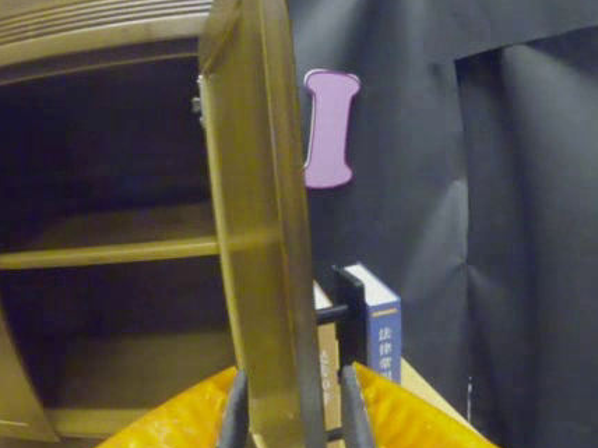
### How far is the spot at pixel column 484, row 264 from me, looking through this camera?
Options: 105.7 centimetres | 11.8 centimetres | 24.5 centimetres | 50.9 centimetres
105.7 centimetres

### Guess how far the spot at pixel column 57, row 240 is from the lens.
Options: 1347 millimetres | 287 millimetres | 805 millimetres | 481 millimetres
481 millimetres

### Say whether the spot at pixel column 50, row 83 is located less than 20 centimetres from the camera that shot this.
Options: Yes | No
No

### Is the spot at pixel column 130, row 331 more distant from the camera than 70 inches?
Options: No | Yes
No

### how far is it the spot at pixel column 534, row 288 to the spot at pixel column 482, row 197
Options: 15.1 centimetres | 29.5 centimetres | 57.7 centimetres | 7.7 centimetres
29.5 centimetres

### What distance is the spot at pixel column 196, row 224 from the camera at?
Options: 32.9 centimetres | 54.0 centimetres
54.0 centimetres

